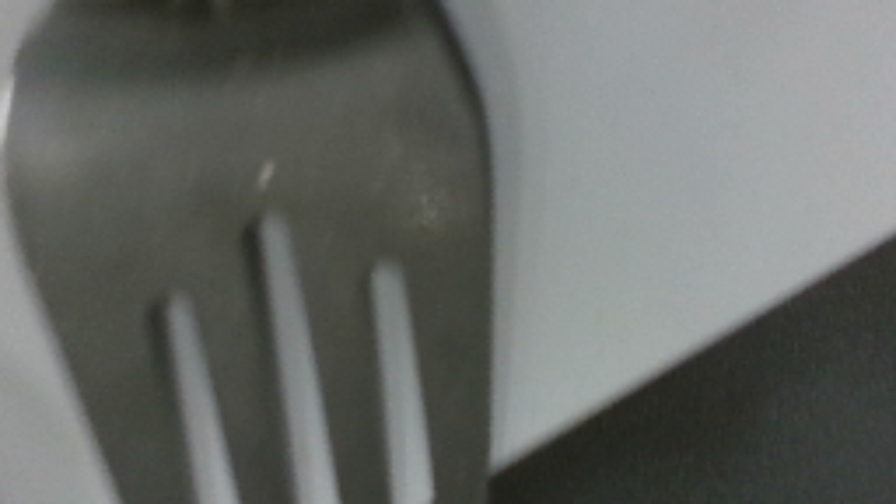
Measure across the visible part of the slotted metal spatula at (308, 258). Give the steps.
Physical span ≈ 3.9 cm
Edge pixels: (52, 313), (486, 221)
Span in pixels = sqrt((486 - 52)^2 + (313 - 221)^2) = 444 px
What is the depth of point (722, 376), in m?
0.315
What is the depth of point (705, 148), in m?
0.107
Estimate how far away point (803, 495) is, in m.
0.277
